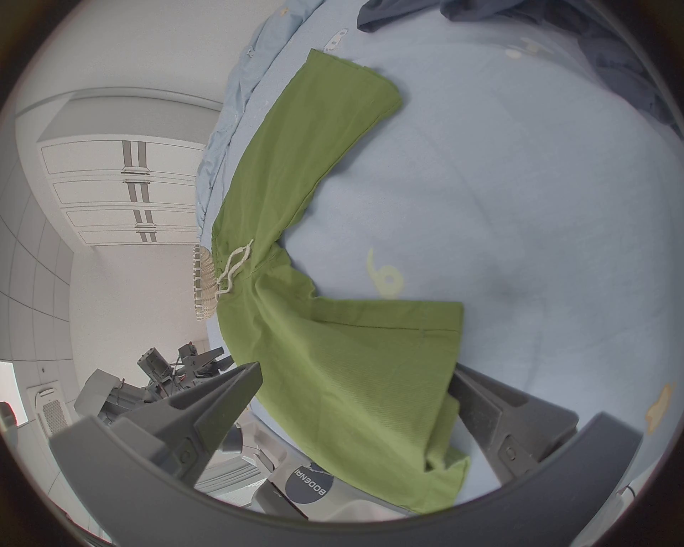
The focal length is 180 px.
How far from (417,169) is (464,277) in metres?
0.07

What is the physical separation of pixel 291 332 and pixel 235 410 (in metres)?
0.07

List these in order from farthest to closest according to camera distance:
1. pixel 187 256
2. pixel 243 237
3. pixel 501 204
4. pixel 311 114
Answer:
pixel 187 256, pixel 243 237, pixel 311 114, pixel 501 204

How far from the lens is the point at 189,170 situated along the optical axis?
1.05 meters

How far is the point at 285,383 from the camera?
7.68 inches

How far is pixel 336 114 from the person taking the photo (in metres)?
0.13

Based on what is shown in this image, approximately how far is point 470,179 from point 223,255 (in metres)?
0.44

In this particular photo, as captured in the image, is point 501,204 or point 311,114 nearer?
point 501,204

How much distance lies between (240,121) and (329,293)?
2.172 feet

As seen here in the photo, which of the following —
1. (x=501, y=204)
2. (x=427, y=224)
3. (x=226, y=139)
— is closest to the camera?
(x=501, y=204)

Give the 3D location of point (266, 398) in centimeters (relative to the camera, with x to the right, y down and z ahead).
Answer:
(-9.3, 15.4, 19.2)

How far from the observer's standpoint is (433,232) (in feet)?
0.32

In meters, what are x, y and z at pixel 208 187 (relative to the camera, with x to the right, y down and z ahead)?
(-0.646, -0.421, 0.725)

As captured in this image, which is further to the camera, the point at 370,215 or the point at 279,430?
the point at 279,430

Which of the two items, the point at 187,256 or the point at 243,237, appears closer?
the point at 243,237

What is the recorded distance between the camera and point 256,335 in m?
0.24

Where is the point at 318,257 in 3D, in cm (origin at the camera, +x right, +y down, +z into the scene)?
(-2.1, -1.5, 17.0)

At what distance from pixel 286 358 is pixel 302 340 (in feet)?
0.41

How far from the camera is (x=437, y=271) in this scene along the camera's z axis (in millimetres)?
98

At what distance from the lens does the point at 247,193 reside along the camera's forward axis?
0.865ft

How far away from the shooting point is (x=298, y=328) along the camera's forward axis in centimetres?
12.1

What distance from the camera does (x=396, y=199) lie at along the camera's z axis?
0.11 metres

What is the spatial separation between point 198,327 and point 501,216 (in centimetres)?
358.4
